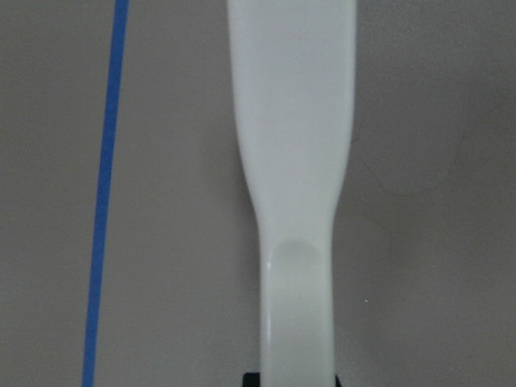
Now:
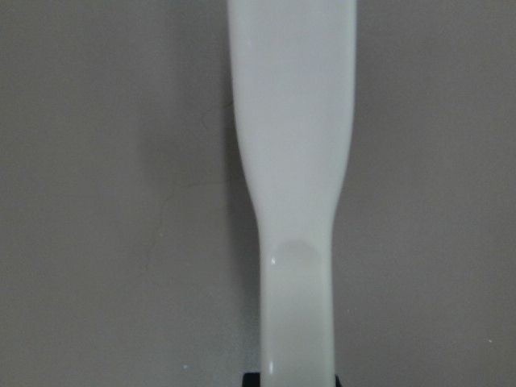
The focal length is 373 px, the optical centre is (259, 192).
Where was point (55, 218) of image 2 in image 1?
[168, 227]
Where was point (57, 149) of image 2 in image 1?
[180, 163]
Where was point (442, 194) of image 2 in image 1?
out of view
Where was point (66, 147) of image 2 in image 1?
[189, 163]
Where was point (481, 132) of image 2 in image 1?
out of view
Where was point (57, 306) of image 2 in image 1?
[157, 310]
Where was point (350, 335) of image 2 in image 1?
out of view
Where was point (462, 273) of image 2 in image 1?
out of view
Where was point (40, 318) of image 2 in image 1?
[140, 318]
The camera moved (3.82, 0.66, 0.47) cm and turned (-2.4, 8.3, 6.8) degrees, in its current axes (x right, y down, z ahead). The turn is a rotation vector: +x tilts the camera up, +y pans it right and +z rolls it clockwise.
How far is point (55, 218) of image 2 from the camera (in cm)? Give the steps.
Match in image 1: (168, 227)
Lens distortion: small
Without the rotation = (168, 227) rotated by (2.4, -8.3, -6.8) degrees = (113, 227)
Shift in x = 113 - 55 = 58 px
Pixels from centre = 113 - 259 = -146 px
Depth = (focal length * move right - pixels from centre * move ahead) / shift = (373 * 3.82 - (-146) * 0.47) / 58 = (1424.86 - (-68.62)) / 58 = 1493.48 / 58 = 25.7 cm
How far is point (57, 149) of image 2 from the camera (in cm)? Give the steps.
Match in image 1: (180, 163)
Lens distortion: small
Without the rotation = (180, 163) rotated by (2.4, -8.3, -6.8) degrees = (117, 159)
Shift in x = 117 - 57 = 60 px
Pixels from centre = 117 - 259 = -142 px
Depth = (focal length * move right - pixels from centre * move ahead) / shift = (373 * 3.82 - (-142) * 0.47) / 60 = (1424.86 - (-66.74)) / 60 = 1491.6 / 60 = 24.9 cm
